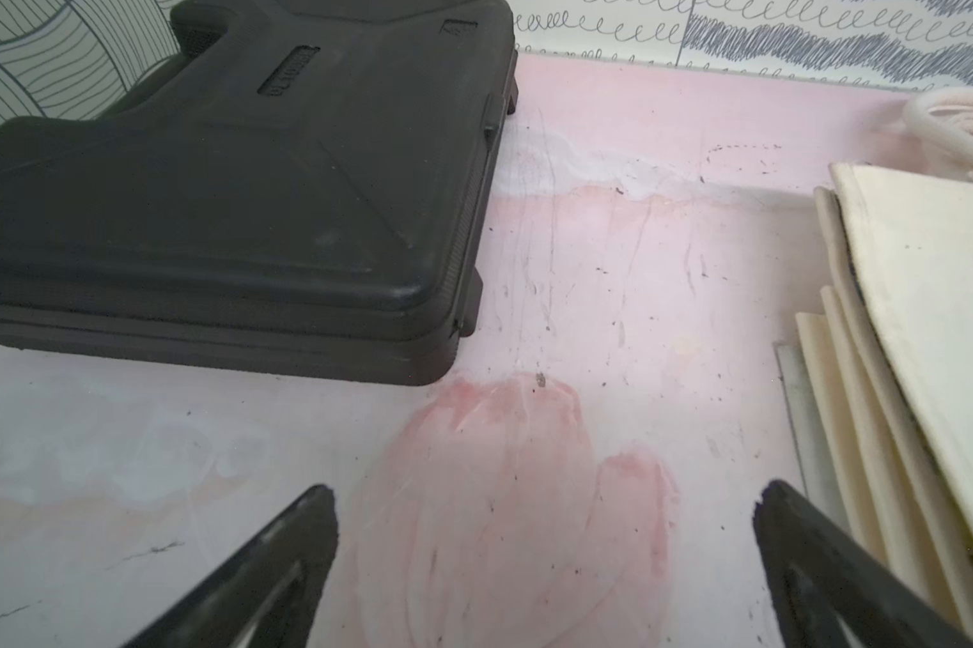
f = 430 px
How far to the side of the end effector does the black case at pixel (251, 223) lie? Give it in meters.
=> Approximately 0.096 meters left.
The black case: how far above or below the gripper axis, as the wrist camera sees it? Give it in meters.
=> Offset is 0.036 meters up.
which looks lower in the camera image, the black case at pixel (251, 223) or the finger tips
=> In the camera image, the finger tips appear lower than the black case at pixel (251, 223).
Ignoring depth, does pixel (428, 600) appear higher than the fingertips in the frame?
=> No.
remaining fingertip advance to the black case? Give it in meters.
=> About 0.069 meters, forward only.
